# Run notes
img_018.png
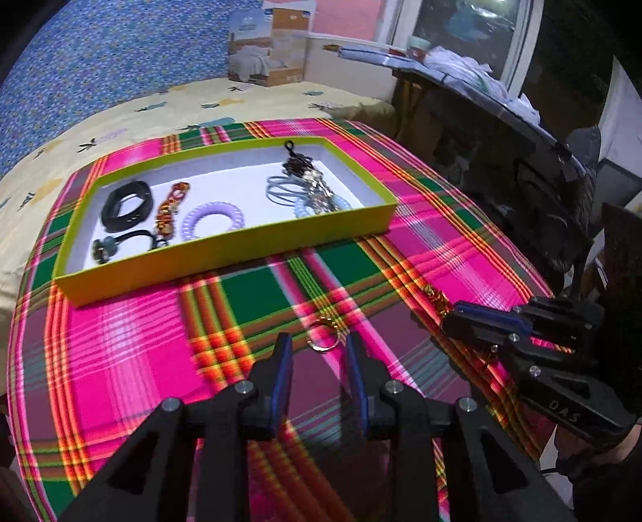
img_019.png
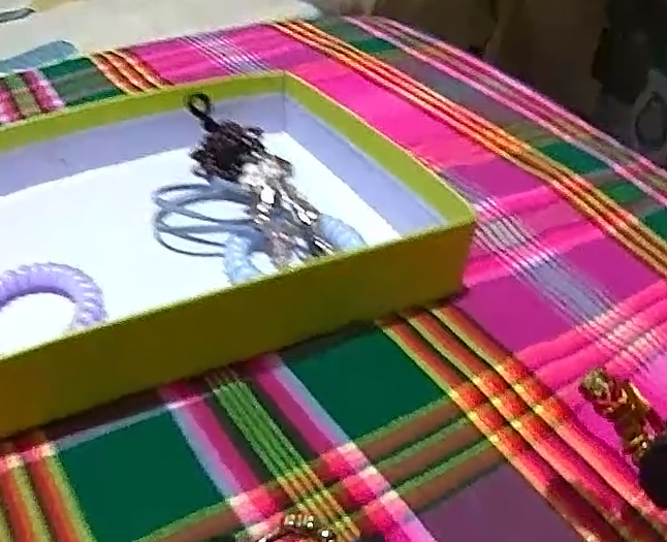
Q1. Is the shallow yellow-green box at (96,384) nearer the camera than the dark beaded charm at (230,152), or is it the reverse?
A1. The shallow yellow-green box

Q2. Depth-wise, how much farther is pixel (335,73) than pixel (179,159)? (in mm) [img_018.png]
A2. Roughly 864 mm

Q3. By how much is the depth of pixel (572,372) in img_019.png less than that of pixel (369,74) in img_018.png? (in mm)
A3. 773 mm

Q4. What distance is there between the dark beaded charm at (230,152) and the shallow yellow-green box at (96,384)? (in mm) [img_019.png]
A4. Roughly 137 mm

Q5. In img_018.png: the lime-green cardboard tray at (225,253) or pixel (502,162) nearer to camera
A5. The lime-green cardboard tray at (225,253)

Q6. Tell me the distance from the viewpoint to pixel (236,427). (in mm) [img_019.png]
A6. Roughly 175 mm

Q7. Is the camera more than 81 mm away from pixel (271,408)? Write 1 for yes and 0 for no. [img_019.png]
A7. 1

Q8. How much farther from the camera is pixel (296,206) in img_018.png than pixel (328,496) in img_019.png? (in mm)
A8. 51 mm

